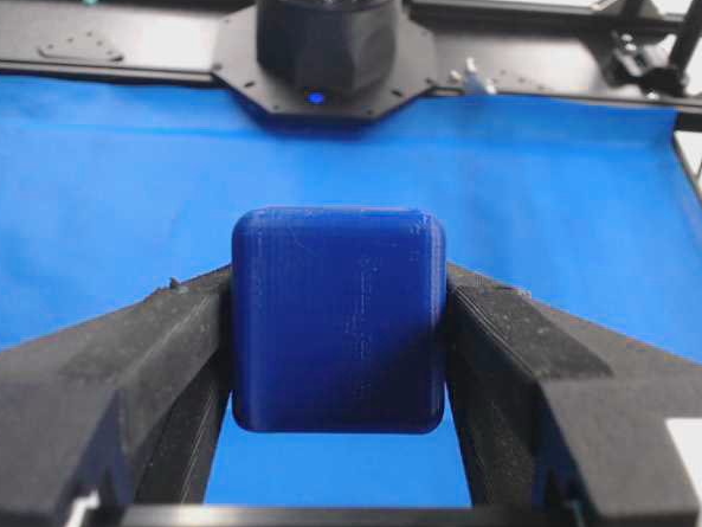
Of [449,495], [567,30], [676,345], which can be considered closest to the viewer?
[449,495]

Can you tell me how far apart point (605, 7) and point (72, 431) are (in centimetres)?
80.4

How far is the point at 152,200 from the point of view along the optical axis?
22.24 inches

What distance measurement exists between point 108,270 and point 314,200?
162 mm

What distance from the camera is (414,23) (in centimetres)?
77.5

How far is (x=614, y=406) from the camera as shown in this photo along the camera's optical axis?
9.0 centimetres

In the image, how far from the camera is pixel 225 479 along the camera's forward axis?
1.394 feet

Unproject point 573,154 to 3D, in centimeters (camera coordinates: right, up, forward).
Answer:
(18.9, 9.3, 64.3)

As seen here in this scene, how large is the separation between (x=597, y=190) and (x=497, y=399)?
1.768ft

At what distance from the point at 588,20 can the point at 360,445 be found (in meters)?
0.55

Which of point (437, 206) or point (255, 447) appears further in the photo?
point (437, 206)

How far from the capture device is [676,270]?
560 mm

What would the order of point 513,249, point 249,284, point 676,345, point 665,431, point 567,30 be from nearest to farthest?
1. point 665,431
2. point 249,284
3. point 676,345
4. point 513,249
5. point 567,30

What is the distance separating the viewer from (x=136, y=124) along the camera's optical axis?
24.46 inches

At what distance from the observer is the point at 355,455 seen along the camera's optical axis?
44.2 cm

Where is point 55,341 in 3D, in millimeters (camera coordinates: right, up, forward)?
(-43, -11, 108)

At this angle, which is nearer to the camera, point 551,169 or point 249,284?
point 249,284

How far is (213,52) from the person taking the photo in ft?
2.17

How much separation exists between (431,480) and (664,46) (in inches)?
22.05

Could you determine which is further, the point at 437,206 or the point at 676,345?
the point at 437,206

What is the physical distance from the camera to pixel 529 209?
23.32 inches

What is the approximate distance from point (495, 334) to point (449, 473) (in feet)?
1.14

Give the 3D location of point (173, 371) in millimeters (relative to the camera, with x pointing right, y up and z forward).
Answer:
(-26, -16, 111)
